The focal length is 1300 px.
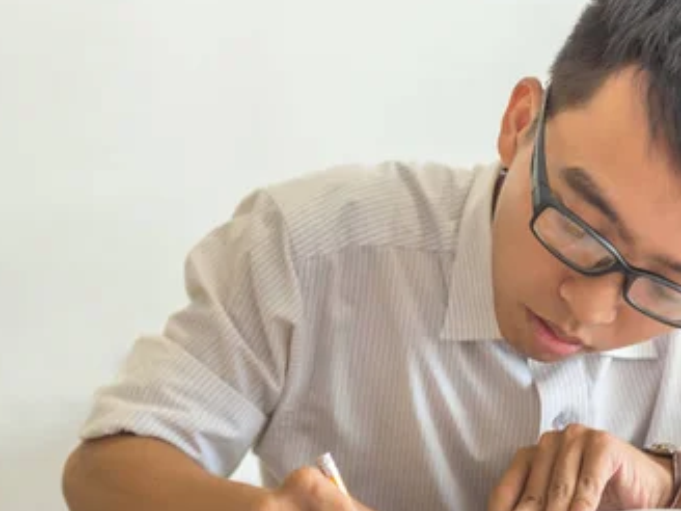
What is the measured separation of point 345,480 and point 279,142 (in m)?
0.79

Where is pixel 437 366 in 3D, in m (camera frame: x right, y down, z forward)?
(0.12, 0.14, 1.58)

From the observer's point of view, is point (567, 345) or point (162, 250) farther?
point (162, 250)

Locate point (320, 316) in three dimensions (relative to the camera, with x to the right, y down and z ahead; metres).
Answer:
(-0.02, 0.07, 1.58)

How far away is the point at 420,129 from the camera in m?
2.27

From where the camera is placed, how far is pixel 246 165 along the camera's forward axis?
2223mm

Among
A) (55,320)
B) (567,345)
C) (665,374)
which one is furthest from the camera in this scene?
(55,320)

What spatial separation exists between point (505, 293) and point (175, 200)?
91 cm

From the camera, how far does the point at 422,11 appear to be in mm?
2264

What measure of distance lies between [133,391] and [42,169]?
0.82 meters

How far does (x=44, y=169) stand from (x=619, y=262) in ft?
4.00

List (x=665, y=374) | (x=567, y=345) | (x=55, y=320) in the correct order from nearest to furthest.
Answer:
(x=567, y=345) < (x=665, y=374) < (x=55, y=320)

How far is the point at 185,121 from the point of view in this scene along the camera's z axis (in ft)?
7.23

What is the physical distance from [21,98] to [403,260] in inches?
34.2

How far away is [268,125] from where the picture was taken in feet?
7.30

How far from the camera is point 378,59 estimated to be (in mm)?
2253

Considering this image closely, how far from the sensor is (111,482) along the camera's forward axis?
1368 millimetres

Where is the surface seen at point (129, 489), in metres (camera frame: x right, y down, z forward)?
(-0.21, 0.24, 1.34)

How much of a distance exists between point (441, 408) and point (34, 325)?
0.87m

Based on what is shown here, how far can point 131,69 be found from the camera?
2194mm

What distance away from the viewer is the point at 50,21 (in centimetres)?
218

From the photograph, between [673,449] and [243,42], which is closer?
[673,449]
